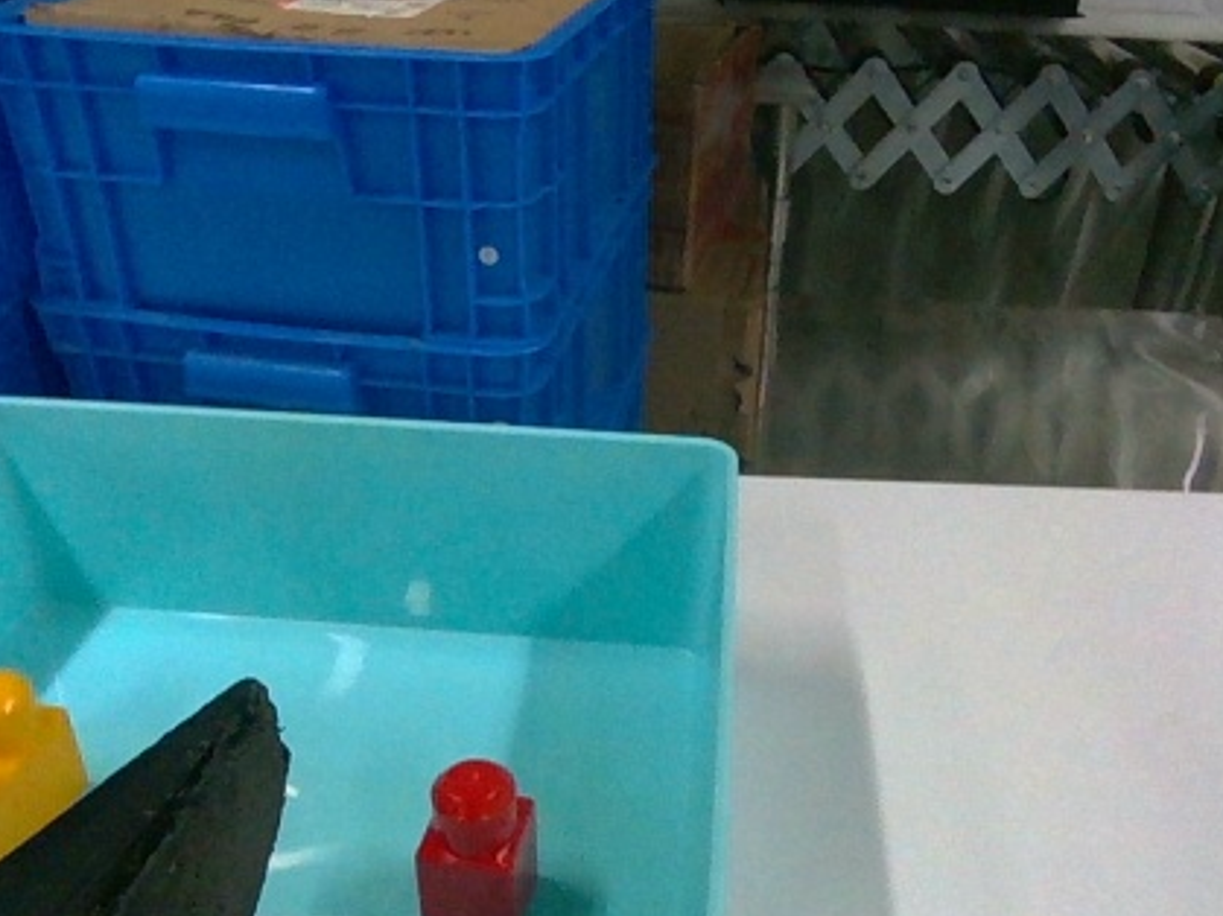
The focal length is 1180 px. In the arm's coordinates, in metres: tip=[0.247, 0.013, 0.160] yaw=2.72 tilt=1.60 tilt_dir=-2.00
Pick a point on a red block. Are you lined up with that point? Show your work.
Red block: pixel (477, 847)
Spot straight below the gripper: below the image
Offset right in the image: about -0.058 m
Offset up in the image: about 0.177 m
Image right, in the arm's axes = (cos(yaw), sin(yaw)) = (cos(2.72), sin(2.72)) = (-0.912, 0.409)
Image up, in the arm's axes = (-sin(yaw), cos(yaw)) = (-0.409, -0.912)
Move = offset right * image right + offset up * image up = -0.058 * (-0.912, 0.409) + 0.177 * (-0.409, -0.912) = (-0.019, -0.185) m
Goal = tip + move = (0.247, 0.013) + (-0.019, -0.185) = (0.228, -0.172) m
Length of the move = sqrt((-0.019)^2 + (-0.185)^2) = 0.186 m
Lined up (within 0.02 m)? 0.186 >= 0.02, so no
